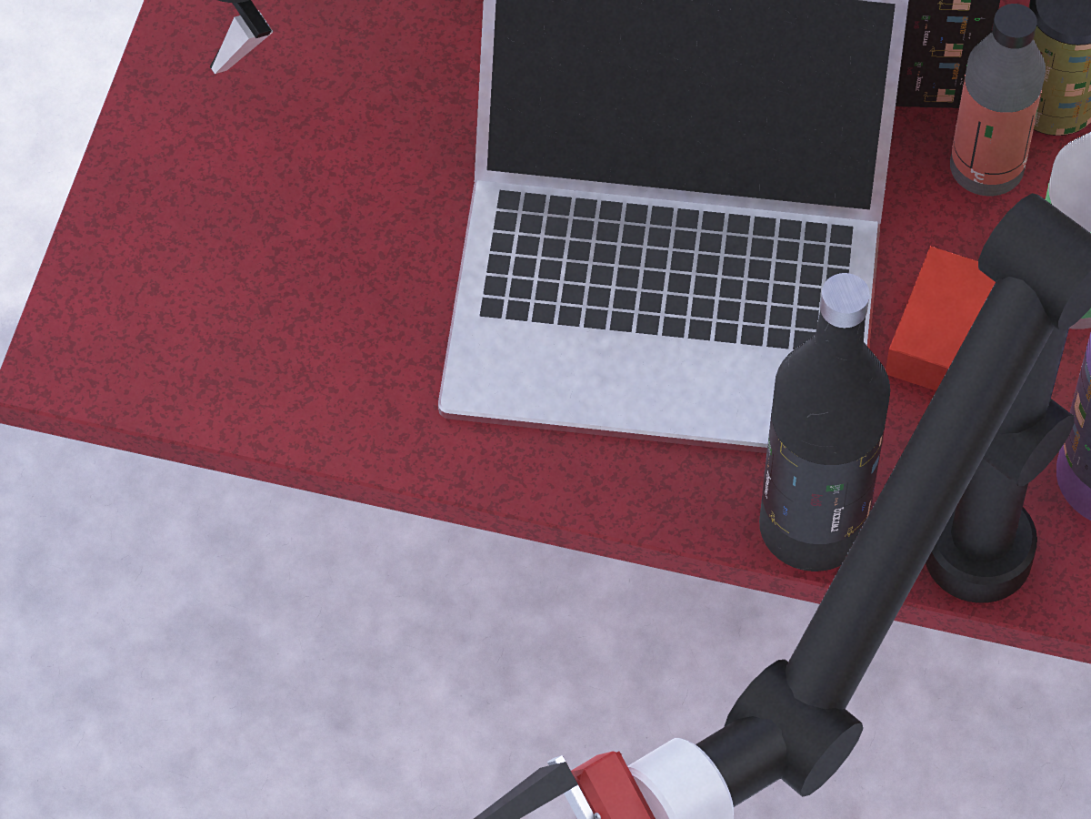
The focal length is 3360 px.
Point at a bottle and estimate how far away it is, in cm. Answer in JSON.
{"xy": [825, 435], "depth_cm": 218.3}
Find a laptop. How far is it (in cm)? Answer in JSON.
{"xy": [665, 207], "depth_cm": 248.3}
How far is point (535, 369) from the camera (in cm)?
241.4
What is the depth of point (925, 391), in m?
2.418
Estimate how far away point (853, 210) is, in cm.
247.6
